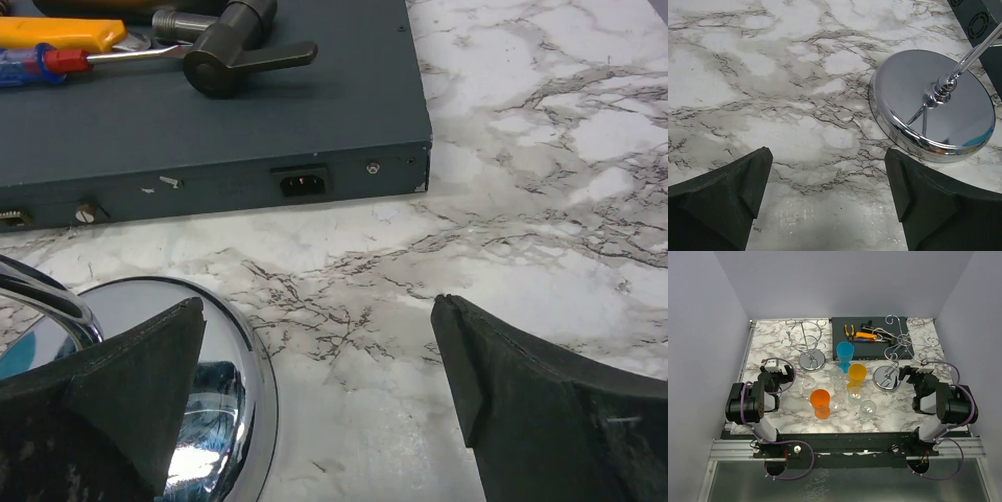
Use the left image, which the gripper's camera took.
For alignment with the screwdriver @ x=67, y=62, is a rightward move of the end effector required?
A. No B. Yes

A.

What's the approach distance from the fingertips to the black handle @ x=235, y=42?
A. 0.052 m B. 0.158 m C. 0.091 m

B.

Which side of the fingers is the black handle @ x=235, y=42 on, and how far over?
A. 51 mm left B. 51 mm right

A.

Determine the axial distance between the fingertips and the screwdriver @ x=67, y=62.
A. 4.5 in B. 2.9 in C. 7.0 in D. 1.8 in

C.

